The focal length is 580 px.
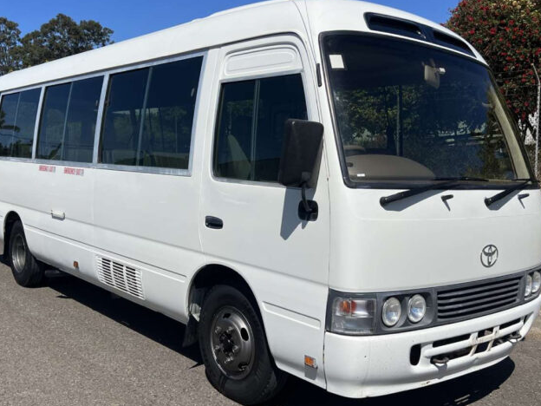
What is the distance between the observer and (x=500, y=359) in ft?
12.7

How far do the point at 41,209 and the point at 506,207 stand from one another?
497 centimetres

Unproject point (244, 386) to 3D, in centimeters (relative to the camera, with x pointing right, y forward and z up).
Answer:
(-18, 395, -125)

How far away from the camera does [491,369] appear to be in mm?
4802

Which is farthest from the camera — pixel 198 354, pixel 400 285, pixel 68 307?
pixel 68 307

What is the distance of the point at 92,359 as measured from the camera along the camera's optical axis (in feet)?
15.8

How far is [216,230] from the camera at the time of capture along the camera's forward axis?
13.2 ft

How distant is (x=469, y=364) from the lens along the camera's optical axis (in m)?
3.58

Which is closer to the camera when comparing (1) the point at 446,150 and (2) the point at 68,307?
(1) the point at 446,150

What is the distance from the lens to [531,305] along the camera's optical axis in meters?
4.00

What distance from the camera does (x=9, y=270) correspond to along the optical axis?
27.0 ft

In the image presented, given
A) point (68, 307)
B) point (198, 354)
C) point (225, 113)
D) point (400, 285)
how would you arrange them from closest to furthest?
point (400, 285) < point (225, 113) < point (198, 354) < point (68, 307)

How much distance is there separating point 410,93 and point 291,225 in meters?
1.21

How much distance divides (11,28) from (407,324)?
242 feet

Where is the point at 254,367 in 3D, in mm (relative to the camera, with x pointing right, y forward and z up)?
(-108, 3865, -1098)

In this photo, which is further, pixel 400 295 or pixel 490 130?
pixel 490 130

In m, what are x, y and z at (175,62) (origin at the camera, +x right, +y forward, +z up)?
(-0.75, 4.58, 1.11)

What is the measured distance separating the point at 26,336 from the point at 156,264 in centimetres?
171

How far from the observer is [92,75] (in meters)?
5.72

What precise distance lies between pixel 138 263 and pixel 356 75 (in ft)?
8.11

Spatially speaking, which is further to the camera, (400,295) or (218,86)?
(218,86)

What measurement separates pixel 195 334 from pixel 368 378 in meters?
1.69

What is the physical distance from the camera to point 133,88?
5080 mm
